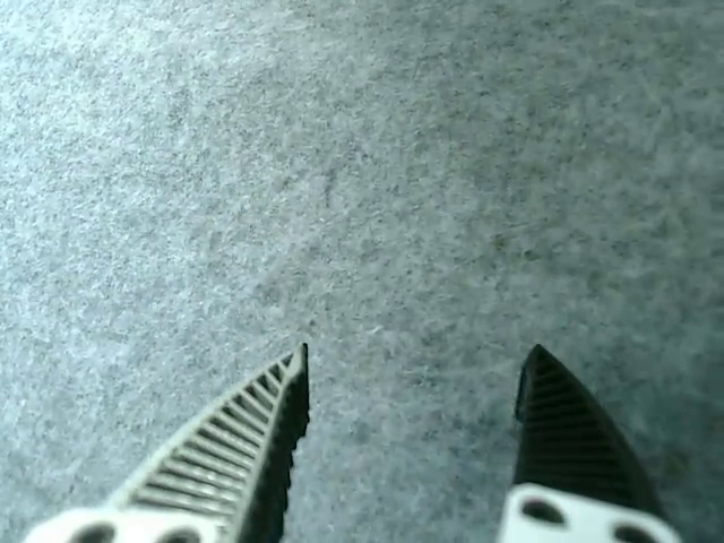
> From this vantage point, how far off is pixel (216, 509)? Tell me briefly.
Looks like 0.078 metres.
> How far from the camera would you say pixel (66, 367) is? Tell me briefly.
Pixel (66, 367) sits about 0.205 metres away.
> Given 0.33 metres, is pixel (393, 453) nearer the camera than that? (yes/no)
Yes.
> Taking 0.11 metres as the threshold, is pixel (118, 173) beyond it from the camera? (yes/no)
Yes.
